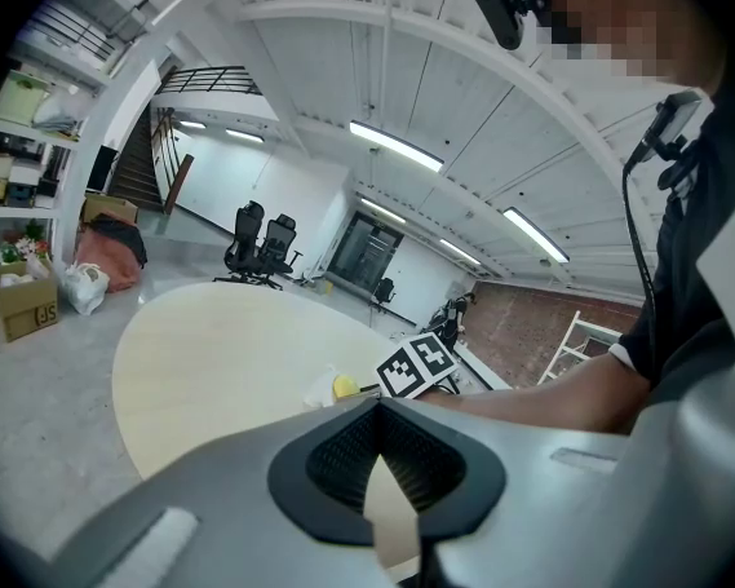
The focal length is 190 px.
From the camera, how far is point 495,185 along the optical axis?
7.329 feet

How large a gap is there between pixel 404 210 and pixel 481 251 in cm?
222.8

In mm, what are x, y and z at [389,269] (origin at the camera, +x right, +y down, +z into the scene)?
(554, -626, 4911)

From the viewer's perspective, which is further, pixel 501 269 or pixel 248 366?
pixel 501 269

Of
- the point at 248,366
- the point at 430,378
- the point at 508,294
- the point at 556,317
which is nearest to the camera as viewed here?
the point at 430,378

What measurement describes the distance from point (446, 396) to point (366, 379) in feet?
1.24

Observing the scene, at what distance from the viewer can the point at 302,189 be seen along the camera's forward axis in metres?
3.98

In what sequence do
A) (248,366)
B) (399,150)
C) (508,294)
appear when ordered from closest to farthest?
(248,366)
(399,150)
(508,294)

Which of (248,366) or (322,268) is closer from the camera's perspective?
(248,366)

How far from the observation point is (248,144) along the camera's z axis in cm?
377.4

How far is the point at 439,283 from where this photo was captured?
193.33 inches

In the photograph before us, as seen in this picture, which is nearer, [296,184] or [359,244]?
[296,184]

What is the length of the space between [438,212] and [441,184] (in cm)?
129.8

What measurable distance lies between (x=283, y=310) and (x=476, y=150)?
2650 mm

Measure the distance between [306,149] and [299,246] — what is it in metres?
2.11

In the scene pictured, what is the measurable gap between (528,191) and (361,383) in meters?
2.95

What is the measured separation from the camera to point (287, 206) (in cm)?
402.6

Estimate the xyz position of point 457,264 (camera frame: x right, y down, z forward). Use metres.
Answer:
(2.343, -0.791, 4.794)

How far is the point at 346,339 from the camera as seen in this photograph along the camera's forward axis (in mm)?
777

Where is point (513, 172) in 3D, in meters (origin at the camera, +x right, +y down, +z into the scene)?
(1.727, -1.485, 1.807)

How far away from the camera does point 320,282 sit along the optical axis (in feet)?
14.59

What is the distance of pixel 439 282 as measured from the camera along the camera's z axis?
4.91 m

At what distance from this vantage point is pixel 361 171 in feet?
12.84
